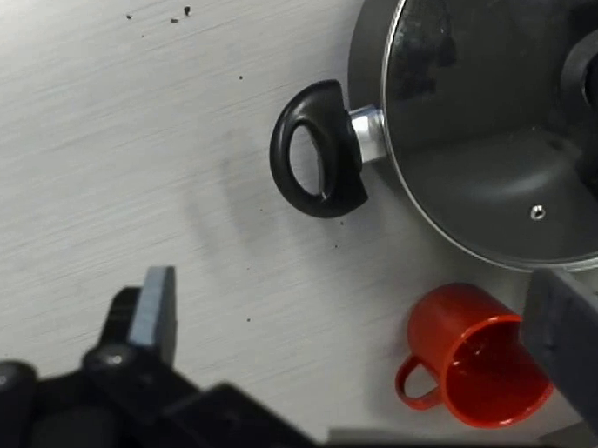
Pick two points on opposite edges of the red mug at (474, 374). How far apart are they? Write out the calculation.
Actual span ≈ 10.2 cm
Edges: (461, 420), (496, 300)
Span in pixels = √((496 − 461)² + (420 − 300)²) = 125 px
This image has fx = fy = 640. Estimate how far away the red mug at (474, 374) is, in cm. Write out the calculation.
Depth = focal length × actual span / span in pixels = 640 × 10.2 / 125 = 52.2 cm
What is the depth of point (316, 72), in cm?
47.7
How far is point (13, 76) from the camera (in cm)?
45.7
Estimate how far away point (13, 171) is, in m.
0.48
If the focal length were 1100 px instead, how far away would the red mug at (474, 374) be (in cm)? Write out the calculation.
Depth = focal length × actual span / span in pixels = 1100 × 10.2 / 125 = 89.8 cm
